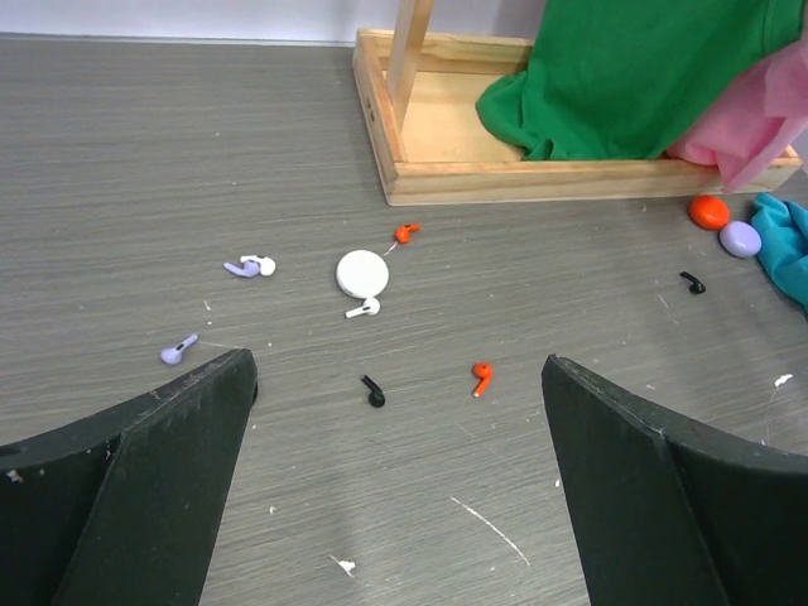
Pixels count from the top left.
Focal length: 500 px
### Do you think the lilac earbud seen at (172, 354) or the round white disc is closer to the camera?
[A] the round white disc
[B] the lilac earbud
[B]

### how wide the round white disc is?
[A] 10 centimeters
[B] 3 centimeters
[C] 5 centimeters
[C]

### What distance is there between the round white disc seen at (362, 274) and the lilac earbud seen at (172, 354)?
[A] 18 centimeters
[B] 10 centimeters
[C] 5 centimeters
[A]

